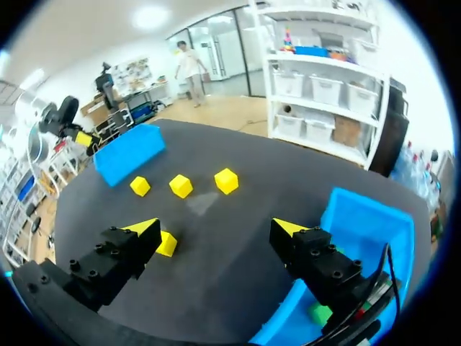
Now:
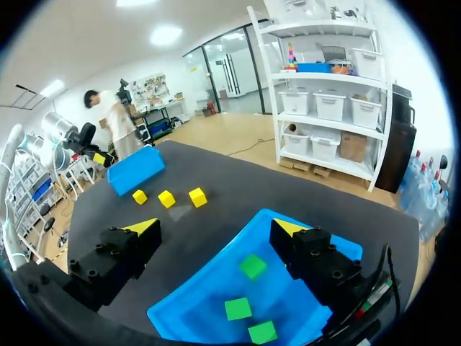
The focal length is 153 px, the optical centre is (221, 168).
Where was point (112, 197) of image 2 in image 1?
[101, 189]
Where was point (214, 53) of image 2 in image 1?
[199, 36]
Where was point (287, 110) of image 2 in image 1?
[282, 91]
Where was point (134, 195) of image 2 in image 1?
[132, 184]
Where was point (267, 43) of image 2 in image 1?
[263, 25]
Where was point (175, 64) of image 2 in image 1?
[158, 47]
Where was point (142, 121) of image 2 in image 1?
[124, 106]
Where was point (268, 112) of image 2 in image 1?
[255, 94]
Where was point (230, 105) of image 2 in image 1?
[214, 88]
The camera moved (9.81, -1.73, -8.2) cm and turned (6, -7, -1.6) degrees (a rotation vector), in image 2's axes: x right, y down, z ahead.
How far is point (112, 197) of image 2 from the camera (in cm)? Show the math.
Same point in image 1: (101, 189)
Lens distortion: too large to triangulate
Depth ~ 47.9 cm
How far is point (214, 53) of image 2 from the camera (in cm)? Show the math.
Same point in image 1: (199, 36)
Lens distortion: too large to triangulate
Depth ~ 312.1 cm
